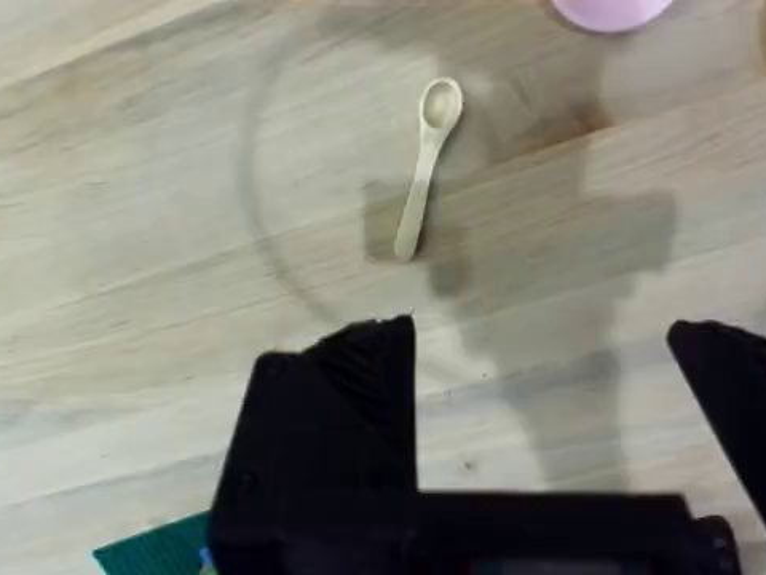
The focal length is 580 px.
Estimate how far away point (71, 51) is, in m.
0.349
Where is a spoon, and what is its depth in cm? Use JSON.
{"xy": [442, 95], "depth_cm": 34.0}
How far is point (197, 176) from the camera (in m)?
0.366
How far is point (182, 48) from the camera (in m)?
0.344
